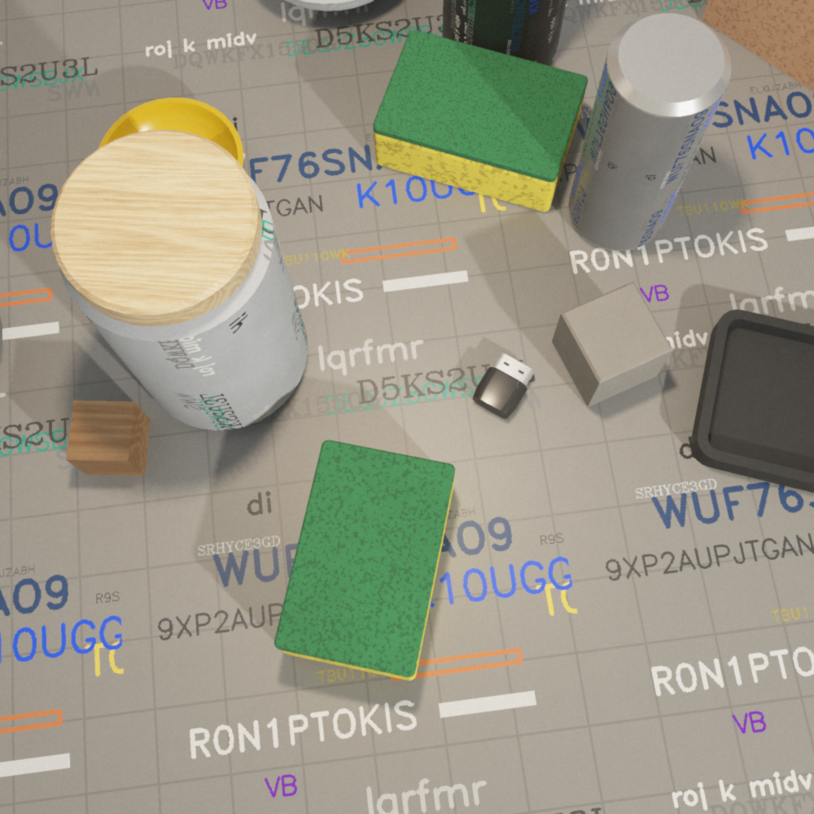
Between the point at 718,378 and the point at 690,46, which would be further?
the point at 718,378

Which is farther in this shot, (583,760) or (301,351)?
(301,351)

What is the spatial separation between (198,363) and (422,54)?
0.756 ft

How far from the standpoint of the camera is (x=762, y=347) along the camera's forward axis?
531 millimetres

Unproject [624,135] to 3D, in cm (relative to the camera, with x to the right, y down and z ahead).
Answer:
(9.7, -12.1, 45.2)

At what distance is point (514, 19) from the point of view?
1.729 ft

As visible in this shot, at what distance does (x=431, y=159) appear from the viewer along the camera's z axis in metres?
0.55

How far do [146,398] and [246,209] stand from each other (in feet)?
0.56

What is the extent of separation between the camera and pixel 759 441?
51.6 cm

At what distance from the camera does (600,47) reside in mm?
593

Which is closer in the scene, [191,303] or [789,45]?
[191,303]

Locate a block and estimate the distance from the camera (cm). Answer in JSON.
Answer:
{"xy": [610, 343], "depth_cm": 49.3}

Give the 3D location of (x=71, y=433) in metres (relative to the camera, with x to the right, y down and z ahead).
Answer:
(-0.164, 0.013, 0.495)

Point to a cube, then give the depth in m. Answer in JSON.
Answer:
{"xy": [108, 438], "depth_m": 0.494}

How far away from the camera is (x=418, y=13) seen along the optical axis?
60.2cm

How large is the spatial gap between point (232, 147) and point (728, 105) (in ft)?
0.92

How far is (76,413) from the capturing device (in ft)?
1.64

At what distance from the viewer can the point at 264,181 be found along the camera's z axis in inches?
22.43

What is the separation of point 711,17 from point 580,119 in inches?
3.94
